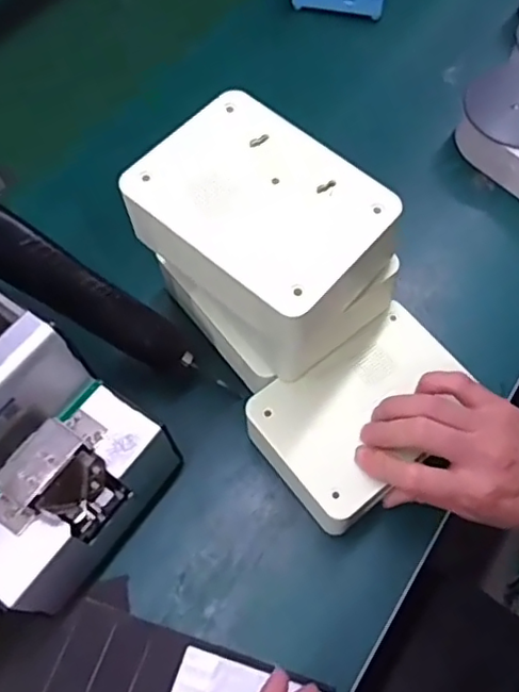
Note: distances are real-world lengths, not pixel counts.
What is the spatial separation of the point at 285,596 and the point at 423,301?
25.3 centimetres

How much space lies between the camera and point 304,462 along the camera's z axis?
41.2 cm

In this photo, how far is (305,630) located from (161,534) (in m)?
0.12

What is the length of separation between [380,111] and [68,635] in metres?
0.53

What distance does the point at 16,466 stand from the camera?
36.9 centimetres

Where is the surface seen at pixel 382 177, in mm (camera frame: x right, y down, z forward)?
(116, -158, 572)

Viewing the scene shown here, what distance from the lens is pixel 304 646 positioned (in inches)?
16.32

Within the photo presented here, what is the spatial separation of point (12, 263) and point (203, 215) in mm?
132

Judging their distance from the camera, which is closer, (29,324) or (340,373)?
(29,324)

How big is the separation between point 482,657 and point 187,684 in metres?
0.26

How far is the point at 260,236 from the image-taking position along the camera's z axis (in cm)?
35.5

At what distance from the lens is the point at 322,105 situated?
0.63 meters

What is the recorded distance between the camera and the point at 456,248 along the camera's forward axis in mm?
537

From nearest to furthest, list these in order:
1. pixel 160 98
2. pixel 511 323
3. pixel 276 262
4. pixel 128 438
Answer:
pixel 276 262 → pixel 128 438 → pixel 511 323 → pixel 160 98

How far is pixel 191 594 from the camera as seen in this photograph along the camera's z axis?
432 mm

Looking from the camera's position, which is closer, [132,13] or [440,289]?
[440,289]

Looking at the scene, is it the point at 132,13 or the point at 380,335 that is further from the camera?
the point at 132,13

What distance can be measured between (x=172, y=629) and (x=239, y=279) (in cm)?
23.6

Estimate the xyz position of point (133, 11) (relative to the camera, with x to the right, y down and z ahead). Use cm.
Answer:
(-12.9, -35.7, 68.1)

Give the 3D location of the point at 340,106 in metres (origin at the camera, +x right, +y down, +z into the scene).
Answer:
(0.084, -0.243, 0.626)

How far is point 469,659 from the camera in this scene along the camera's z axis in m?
0.52

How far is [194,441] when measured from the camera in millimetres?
471

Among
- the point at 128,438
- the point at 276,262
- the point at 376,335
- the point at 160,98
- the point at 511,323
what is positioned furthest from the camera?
the point at 160,98
